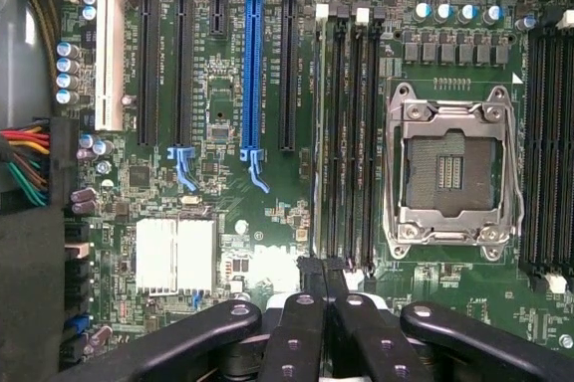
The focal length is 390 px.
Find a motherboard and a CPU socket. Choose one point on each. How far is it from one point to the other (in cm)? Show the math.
Motherboard: at (364, 86), depth ≈ 22.8 cm
CPU socket: at (450, 162), depth ≈ 22.8 cm
Gap in the image plane ≈ 6.7 cm
Depth gap = 22.8 - 22.8 = 0.0 cm
Distance = sqrt(gap in the image plane^2 + depth gap^2) = sqrt(6.7^2 + 0.0^2) = 6.7 cm
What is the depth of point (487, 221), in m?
0.226
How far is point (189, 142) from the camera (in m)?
0.230
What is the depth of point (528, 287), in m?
0.232
